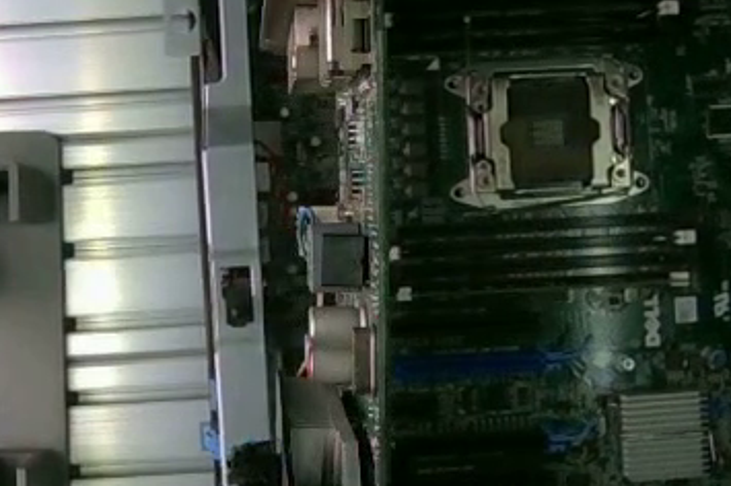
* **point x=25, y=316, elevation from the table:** 0 in
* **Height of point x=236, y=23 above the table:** 6 in
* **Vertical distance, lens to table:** 17 in
